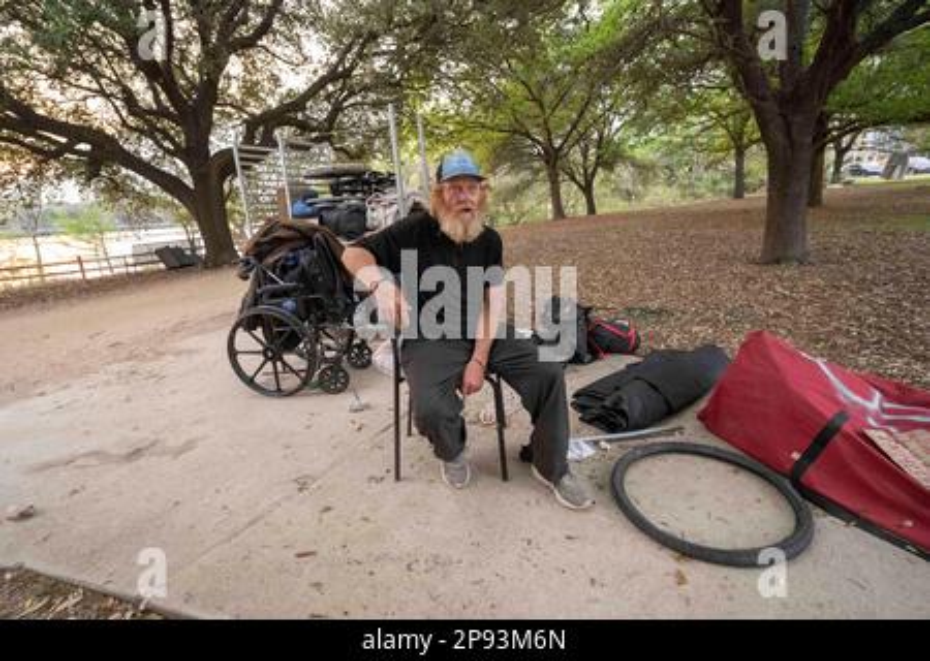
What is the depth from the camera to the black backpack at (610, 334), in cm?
344.9
